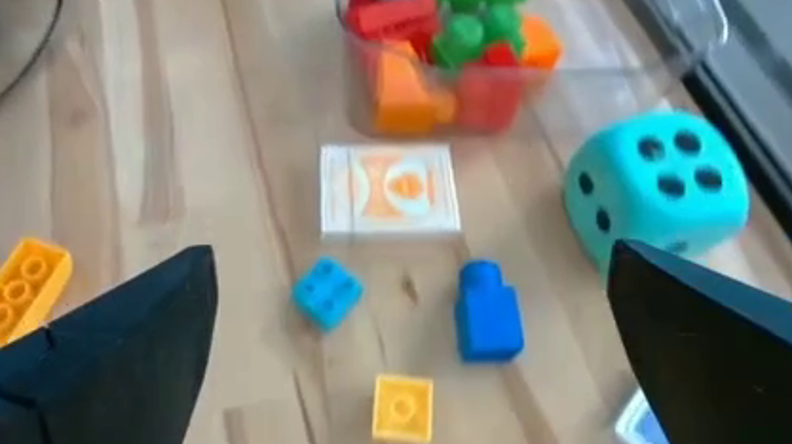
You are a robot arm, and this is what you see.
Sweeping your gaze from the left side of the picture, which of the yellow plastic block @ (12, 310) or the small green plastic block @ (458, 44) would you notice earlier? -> The yellow plastic block.
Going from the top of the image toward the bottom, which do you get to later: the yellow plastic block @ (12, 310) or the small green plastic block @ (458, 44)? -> The yellow plastic block.
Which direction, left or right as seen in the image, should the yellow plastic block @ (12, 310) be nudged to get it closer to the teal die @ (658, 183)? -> Right.
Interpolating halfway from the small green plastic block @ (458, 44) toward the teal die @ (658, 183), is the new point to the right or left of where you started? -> Right.
